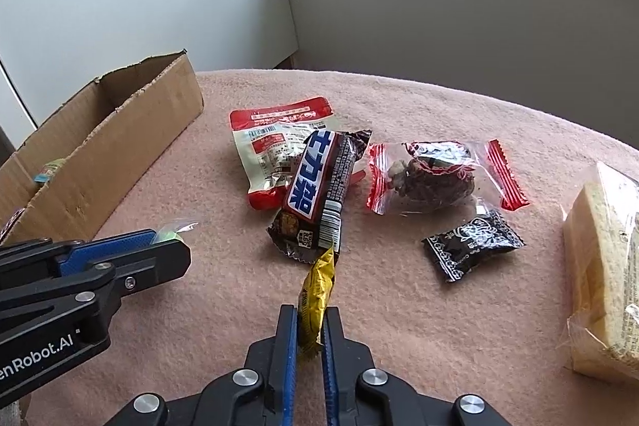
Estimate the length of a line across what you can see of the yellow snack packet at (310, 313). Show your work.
True size ≈ 4.4 cm
Opposite edges: (302, 355), (323, 252)
Size in pixels = √((323 - 302)² + (355 - 252)²) = 105 px
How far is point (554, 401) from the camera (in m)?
0.09
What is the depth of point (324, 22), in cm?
61.3
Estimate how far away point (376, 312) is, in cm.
13.3
